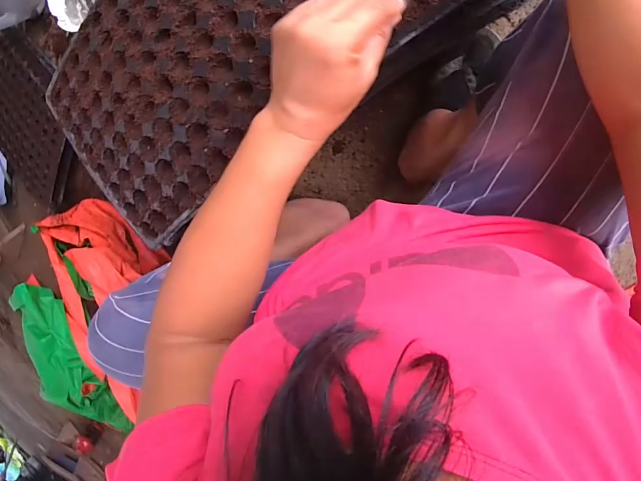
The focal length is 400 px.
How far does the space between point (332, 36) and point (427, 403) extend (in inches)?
8.45

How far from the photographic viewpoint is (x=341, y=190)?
2.366 feet

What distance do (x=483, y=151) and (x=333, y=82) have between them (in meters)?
0.16

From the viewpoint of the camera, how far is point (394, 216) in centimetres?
38.3

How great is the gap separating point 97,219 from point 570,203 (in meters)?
0.98

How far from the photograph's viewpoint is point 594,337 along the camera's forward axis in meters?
0.15

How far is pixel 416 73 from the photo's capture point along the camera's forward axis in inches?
23.05

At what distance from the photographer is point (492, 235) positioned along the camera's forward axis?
316mm

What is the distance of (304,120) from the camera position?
10.85 inches

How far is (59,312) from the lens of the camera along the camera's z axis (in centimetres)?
118.9

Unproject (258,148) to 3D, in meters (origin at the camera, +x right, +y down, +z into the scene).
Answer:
(-0.047, -0.067, 0.291)

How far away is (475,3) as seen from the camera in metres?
0.34

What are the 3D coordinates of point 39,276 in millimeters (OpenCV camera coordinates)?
(-1097, 183, 1279)

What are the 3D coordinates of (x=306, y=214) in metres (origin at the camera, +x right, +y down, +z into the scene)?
(-0.023, -0.043, 0.676)

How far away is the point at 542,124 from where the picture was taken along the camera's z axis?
0.901ft
